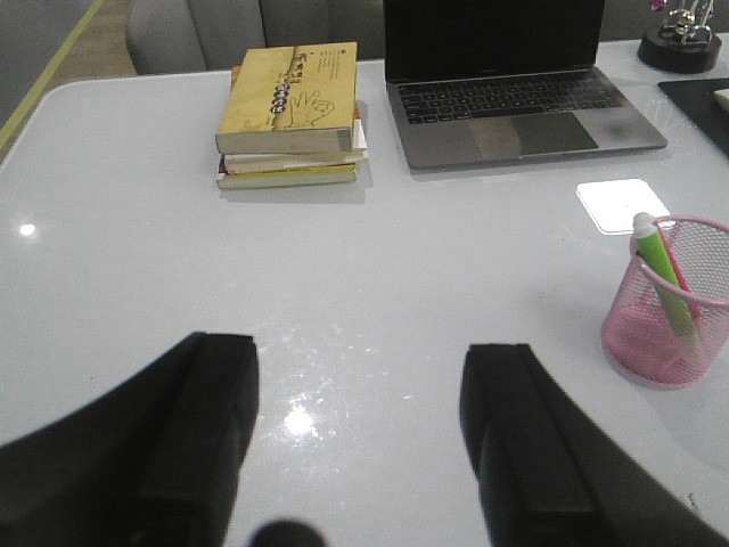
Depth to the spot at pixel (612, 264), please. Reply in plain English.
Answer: From the viewpoint of this photo, the spot at pixel (612, 264) is 51.9 cm away.
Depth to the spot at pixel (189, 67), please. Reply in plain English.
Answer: From the viewpoint of this photo, the spot at pixel (189, 67) is 102.0 cm away.
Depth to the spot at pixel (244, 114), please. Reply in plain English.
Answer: From the viewpoint of this photo, the spot at pixel (244, 114) is 61.4 cm away.
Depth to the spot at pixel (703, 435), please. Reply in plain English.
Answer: From the viewpoint of this photo, the spot at pixel (703, 435) is 39.4 cm away.
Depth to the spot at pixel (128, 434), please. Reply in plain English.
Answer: From the viewpoint of this photo, the spot at pixel (128, 434) is 7.6 cm away.
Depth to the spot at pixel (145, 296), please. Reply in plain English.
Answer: From the viewpoint of this photo, the spot at pixel (145, 296) is 50.4 cm away.
